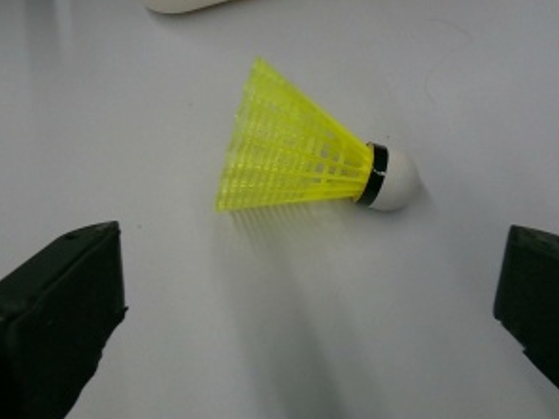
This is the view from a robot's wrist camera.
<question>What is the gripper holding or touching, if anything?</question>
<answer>The gripper isn't holding anything, as its dark fingers are apart with nothing gripped between them.</answer>
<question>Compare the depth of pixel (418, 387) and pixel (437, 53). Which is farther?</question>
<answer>pixel (437, 53)</answer>
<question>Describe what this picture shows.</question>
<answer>A bright yellow shuttlecock with a white tip and a black band lies on a pale surface, with dark gripper fingers at the left and right edges and part of a cream-coloured object at the top.</answer>
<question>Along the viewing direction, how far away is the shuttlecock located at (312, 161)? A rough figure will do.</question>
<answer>approximately 16 centimeters</answer>
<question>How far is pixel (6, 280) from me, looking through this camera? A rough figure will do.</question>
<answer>approximately 7 centimeters</answer>
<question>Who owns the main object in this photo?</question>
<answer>The photo can't tell that.</answer>
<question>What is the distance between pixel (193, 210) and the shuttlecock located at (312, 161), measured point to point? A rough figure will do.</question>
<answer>approximately 6 centimeters</answer>
